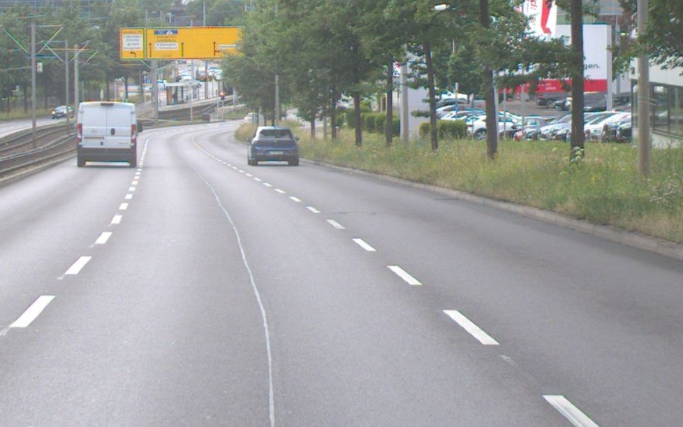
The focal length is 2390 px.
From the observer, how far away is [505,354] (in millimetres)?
15612

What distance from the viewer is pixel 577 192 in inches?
1481

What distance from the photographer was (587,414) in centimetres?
1254

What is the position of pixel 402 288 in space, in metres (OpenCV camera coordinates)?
(0.55, 0.67, 21.71)

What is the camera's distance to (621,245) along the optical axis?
95.0ft

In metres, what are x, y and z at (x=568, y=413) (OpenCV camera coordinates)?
(1.18, 1.03, 12.49)

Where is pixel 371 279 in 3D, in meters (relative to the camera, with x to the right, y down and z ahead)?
(0.29, 0.62, 22.53)

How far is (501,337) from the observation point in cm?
1692

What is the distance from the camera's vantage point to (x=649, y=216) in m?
31.3

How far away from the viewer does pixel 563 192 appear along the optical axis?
40.3 metres

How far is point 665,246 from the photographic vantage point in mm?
28543

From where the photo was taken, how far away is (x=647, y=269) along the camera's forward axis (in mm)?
24732
